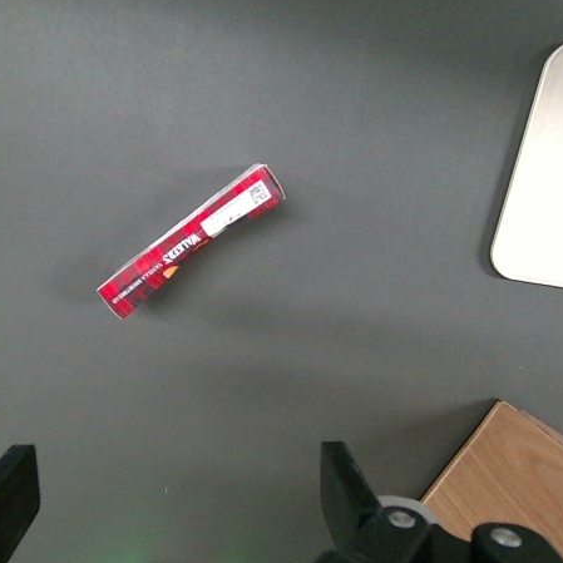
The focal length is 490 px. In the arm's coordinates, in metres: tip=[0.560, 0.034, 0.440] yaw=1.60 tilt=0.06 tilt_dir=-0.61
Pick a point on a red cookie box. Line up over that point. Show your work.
Red cookie box: pixel (189, 245)
Spot straight below the gripper: (211, 258)
Offset right in the picture ≈ -0.018 m
Offset up in the picture ≈ 0.030 m
Picture right, in the arm's axes = (cos(yaw), sin(yaw)) = (cos(1.60), sin(1.60)) = (-0.029, 1.000)
Picture up, in the arm's axes = (-sin(yaw), cos(yaw)) = (-1.000, -0.029)
Move = offset right × picture right + offset up × picture up = -0.018 × (-0.029, 1.000) + 0.030 × (-1.000, -0.029) = (-0.029, -0.019) m
Goal = tip + move = (0.560, 0.034) + (-0.029, -0.019) = (0.531, 0.015) m
Distance to move = √((-0.029)² + (-0.019)²) = 0.035 m
Lined up already (within 0.02 m)? 0.035 ≥ 0.02, so no
